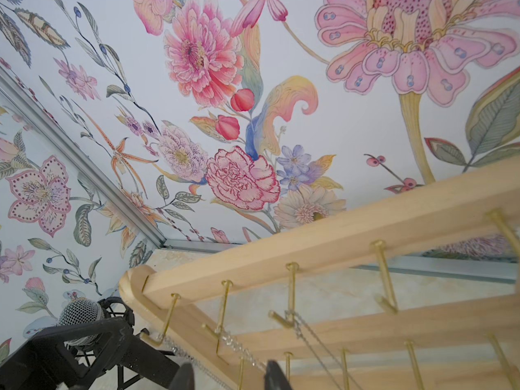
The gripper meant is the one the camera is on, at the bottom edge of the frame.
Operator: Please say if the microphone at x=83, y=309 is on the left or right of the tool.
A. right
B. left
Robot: B
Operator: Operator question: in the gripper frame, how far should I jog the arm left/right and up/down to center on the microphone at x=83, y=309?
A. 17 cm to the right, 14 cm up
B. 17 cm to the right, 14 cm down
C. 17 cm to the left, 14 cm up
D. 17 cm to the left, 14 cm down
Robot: D
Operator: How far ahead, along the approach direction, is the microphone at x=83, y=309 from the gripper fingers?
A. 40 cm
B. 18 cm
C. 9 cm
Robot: B
